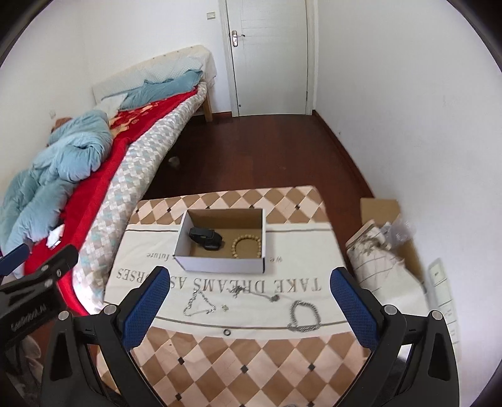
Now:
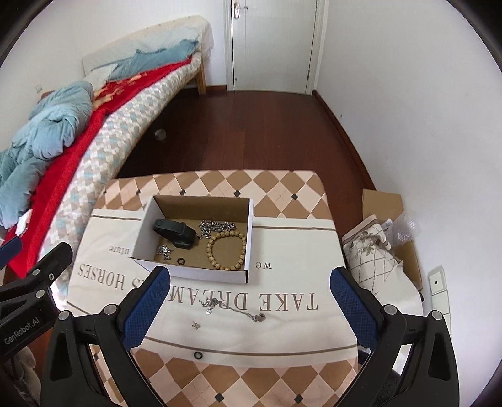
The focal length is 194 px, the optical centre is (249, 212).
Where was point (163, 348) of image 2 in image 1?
[197, 329]
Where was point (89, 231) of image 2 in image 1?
[125, 242]
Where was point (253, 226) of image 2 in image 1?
[266, 230]
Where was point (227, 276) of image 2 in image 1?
[248, 268]
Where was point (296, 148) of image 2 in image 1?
[300, 167]
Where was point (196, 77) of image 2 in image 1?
[203, 105]
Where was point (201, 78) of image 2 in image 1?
[208, 105]
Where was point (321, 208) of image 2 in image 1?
[319, 214]
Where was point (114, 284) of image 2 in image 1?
hidden
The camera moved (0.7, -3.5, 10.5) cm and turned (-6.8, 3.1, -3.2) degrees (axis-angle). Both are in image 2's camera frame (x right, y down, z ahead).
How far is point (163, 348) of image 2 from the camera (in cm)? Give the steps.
Same point in image 1: (197, 329)
Lens distortion: too large to triangulate
Depth by eye ≈ 23.2 cm
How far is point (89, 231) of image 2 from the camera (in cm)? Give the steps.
Same point in image 1: (125, 242)
Lens distortion: too large to triangulate
Depth by eye ≈ 34.8 cm
